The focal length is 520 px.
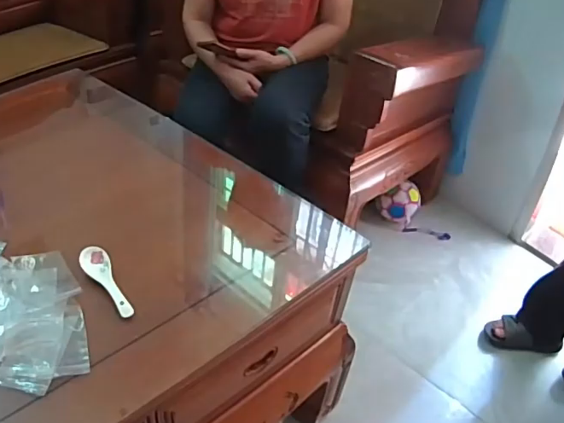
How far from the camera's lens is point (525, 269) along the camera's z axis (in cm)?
172.2

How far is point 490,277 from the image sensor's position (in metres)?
1.672

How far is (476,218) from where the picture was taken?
6.461 ft

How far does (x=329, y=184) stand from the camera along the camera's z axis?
1.423 metres

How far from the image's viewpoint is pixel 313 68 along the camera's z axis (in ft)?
4.972

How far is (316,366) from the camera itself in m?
0.929

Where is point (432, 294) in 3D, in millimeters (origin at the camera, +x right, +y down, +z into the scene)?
(472, 251, 1575)

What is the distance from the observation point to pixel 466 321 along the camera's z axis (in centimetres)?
150.7

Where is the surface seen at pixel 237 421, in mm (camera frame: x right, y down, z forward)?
(-68, 338, 794)

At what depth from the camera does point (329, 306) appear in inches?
34.55

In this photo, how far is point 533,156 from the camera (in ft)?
5.529
